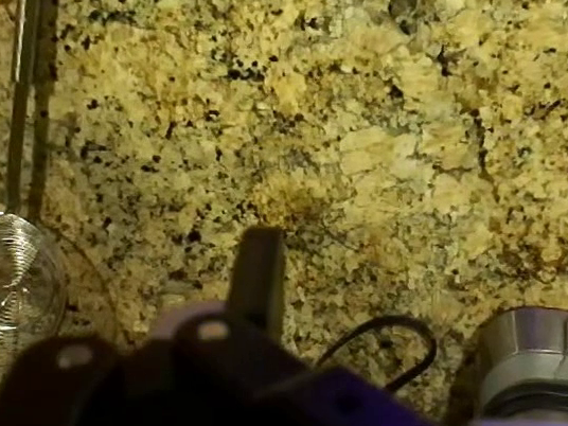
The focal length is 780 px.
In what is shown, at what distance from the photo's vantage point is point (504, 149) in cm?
61.5

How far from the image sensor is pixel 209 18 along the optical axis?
62.9 centimetres

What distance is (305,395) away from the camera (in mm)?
94

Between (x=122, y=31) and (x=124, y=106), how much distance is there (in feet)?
0.208

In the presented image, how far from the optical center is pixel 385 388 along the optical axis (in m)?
0.718

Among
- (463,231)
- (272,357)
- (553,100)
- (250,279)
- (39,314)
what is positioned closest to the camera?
(272,357)

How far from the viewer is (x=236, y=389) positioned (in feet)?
0.337

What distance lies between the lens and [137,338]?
2.486 ft

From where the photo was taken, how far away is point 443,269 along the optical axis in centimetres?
66.5

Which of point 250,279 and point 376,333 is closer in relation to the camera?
point 250,279

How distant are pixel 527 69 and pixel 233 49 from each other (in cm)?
23.5

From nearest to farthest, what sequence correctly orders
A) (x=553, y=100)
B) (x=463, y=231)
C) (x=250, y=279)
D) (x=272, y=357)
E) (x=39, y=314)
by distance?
(x=272, y=357), (x=250, y=279), (x=553, y=100), (x=463, y=231), (x=39, y=314)

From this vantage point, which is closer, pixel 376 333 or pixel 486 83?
pixel 486 83

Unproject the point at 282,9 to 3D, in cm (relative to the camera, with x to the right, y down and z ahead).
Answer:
(-0.1, -16.2, 61.4)

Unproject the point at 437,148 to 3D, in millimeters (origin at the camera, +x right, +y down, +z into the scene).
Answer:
(126, -53, 627)

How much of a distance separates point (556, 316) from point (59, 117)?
0.457 meters

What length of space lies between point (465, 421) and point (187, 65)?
1.335 feet

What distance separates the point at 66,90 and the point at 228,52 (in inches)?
5.86

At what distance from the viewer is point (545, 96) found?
0.593 m

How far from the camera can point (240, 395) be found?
0.101 meters

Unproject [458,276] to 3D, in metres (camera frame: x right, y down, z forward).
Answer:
(0.151, 0.055, 0.663)

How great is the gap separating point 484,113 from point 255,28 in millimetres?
196

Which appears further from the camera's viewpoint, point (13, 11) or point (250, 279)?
point (13, 11)
